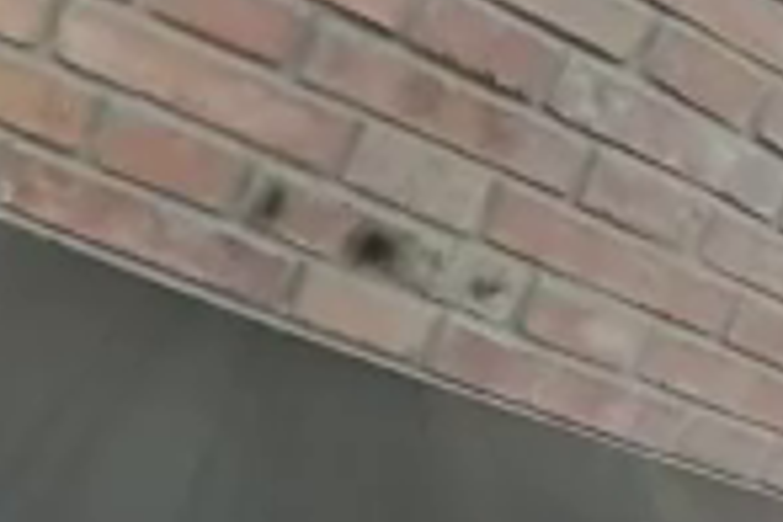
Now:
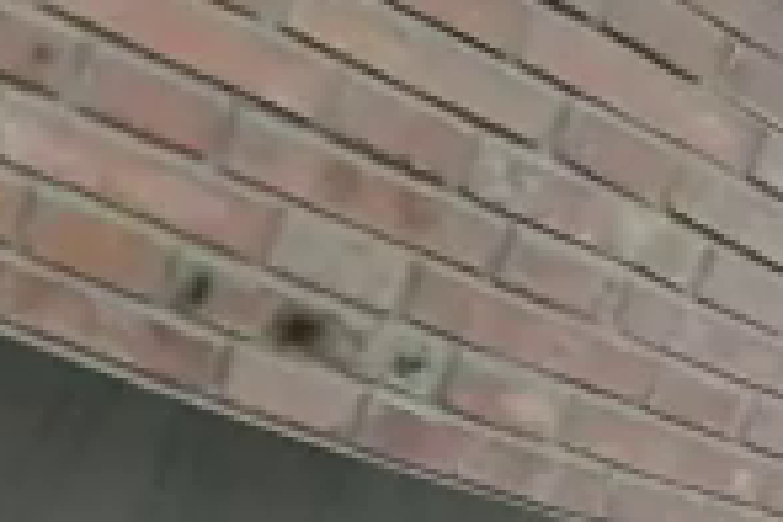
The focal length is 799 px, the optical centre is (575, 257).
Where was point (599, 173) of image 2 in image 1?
[687, 94]
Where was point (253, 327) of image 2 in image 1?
[327, 244]
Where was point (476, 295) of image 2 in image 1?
[557, 218]
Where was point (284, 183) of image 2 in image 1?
[364, 95]
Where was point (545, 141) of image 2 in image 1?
[633, 58]
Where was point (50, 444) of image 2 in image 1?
[119, 357]
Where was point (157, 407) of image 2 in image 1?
[226, 325]
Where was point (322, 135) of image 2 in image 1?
[404, 46]
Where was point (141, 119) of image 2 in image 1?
[216, 26]
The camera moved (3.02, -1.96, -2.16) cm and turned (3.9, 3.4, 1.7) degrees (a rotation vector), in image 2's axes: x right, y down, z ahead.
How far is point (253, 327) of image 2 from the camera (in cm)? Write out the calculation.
In image 1: (327, 244)
Lens distortion: too large to triangulate
Depth ≈ 61.0 cm
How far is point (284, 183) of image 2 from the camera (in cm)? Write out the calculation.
In image 1: (364, 95)
Lens distortion: too large to triangulate
Depth ≈ 59.8 cm
